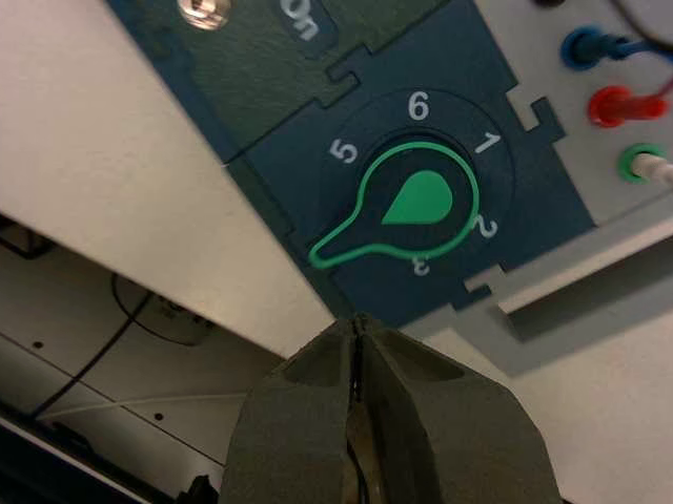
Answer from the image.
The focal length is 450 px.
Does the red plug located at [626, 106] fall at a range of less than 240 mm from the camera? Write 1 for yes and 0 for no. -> 1
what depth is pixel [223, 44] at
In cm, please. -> 16.4 cm.
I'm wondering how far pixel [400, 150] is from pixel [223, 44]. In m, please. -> ~0.078 m
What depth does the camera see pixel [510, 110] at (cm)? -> The camera is 15.9 cm from pixel [510, 110].
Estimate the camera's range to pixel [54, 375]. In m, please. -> The camera is 0.432 m from pixel [54, 375].
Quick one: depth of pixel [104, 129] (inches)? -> Roughly 10.7 in from the viewpoint.
